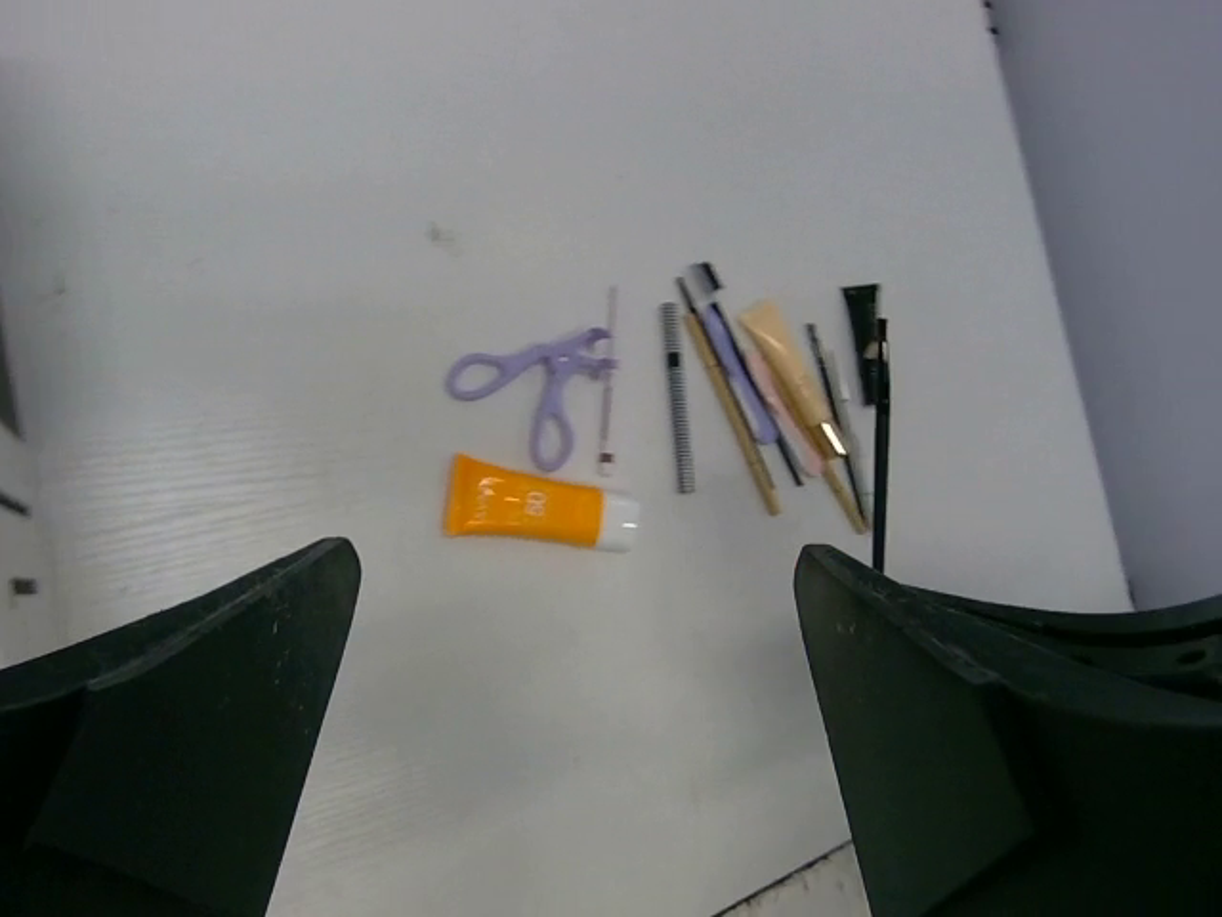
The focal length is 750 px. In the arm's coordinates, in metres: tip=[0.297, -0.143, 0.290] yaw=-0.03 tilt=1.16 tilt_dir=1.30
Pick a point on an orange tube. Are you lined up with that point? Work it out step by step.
Orange tube: at (493, 501)
Where the gripper would land if it went straight down: (341, 599)
Error right in the picture ≈ 0.074 m
Error up in the picture ≈ 0.055 m
Picture right, in the arm's axes = (cos(yaw), sin(yaw)) = (cos(-0.03), sin(-0.03)) = (1.000, -0.030)
Picture up, in the arm's axes = (-sin(yaw), cos(yaw)) = (0.030, 1.000)
Move = error right × picture right + error up × picture up = 0.074 × (1.000, -0.030) + 0.055 × (0.030, 1.000) = (0.076, 0.053) m
Target = tip + move = (0.297, -0.143) + (0.076, 0.053) = (0.373, -0.090) m
Length of the move = √(0.076² + 0.053²) = 0.093 m
Lined up (within 0.02 m)? 0.093 ≥ 0.02, so no
